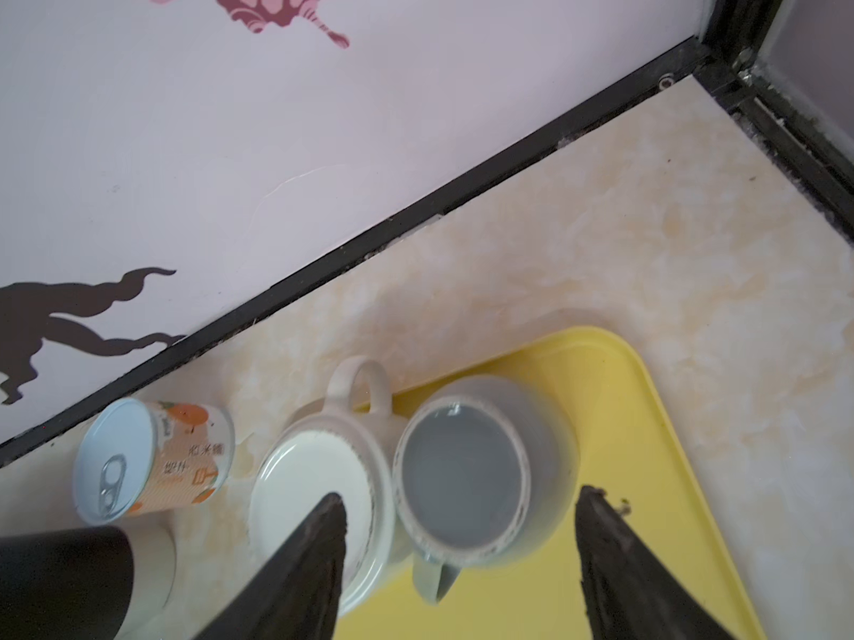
Q: To move the view from the cream mug seen at x=310, y=488 over to the grey mug seen at x=463, y=482, should the frame pan left or right?
A: Right.
Q: Suppose a straight sweep across the picture passes the cream mug seen at x=310, y=488 and then the grey mug seen at x=463, y=482. Does it end on the left or right side?
A: Right.
